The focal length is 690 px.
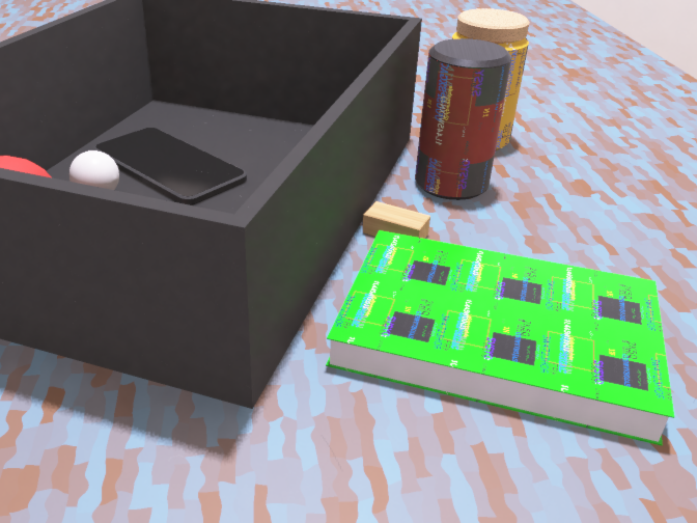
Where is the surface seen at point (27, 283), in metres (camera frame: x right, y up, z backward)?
(-0.186, -0.013, -0.393)

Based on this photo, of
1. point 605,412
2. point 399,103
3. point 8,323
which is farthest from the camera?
point 399,103

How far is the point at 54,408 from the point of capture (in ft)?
1.258

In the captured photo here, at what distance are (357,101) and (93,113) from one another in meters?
0.317

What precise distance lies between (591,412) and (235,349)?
0.649 feet

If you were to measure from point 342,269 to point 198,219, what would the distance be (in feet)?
0.641

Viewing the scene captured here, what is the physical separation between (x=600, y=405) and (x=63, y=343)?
31.1 cm

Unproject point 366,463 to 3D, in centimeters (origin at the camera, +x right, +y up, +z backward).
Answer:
(0.9, -10.5, -36.4)

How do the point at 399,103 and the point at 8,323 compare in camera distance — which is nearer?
the point at 8,323

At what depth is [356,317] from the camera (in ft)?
1.408

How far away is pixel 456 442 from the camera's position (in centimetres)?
37.9

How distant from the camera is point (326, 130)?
423 millimetres

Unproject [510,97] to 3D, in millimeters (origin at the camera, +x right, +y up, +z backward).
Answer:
(152, 154, -659)

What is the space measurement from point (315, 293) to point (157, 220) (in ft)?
0.524

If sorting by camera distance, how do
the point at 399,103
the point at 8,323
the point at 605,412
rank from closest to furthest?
the point at 605,412
the point at 8,323
the point at 399,103

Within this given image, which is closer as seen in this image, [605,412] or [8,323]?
[605,412]

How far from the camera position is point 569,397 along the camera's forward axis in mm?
387

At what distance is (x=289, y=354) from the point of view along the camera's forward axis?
1.414 feet

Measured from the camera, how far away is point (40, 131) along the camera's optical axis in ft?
1.958

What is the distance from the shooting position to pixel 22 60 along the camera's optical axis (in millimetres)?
558

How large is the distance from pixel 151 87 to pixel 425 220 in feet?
1.267

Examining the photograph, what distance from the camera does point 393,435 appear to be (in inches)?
14.99
